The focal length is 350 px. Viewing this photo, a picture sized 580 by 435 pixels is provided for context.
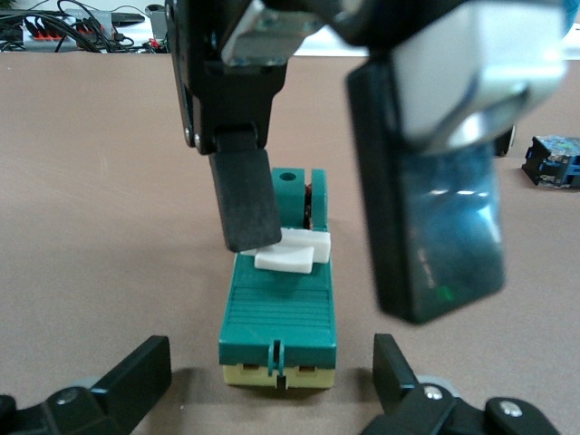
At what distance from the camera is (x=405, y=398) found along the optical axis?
104 millimetres

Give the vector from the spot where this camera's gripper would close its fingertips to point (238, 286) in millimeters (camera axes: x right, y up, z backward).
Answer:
(-12, 35, 19)

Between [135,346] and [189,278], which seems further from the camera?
[189,278]

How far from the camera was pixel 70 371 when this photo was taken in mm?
145

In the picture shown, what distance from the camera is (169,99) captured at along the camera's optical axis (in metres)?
0.429

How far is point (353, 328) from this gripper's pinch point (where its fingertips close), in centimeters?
4.1

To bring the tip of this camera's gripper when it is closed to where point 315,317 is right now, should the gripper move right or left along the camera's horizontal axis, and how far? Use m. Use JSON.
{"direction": "right", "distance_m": 0.019}

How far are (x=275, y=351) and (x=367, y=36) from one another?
10.5 cm

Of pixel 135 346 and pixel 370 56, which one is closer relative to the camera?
pixel 370 56

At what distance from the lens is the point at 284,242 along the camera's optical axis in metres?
0.148

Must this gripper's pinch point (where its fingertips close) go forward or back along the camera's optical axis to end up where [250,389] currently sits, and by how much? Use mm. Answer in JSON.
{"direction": "back", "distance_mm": 24}

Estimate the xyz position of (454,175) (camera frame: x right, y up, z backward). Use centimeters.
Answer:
(3.7, 1.0, -8.0)

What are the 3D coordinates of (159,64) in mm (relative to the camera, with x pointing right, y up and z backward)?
(-215, 254, -565)

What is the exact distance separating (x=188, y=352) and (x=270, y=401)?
4.3 centimetres

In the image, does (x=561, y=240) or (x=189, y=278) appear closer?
(x=189, y=278)

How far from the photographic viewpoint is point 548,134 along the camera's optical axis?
0.367 metres

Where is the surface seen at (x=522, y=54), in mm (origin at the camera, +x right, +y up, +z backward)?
(41, 30, -62)

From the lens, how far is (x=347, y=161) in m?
0.305

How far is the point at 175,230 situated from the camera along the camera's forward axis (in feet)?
0.731

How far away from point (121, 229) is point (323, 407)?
163 millimetres

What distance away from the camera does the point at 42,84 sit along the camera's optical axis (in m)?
0.466

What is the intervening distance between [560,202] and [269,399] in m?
0.256

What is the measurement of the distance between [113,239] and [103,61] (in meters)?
0.502

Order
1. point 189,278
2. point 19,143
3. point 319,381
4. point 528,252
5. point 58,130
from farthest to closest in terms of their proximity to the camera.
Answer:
point 58,130, point 19,143, point 528,252, point 189,278, point 319,381

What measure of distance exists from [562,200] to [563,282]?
99 millimetres

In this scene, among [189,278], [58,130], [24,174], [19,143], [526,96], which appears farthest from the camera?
[58,130]

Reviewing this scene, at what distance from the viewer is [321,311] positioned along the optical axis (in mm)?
137
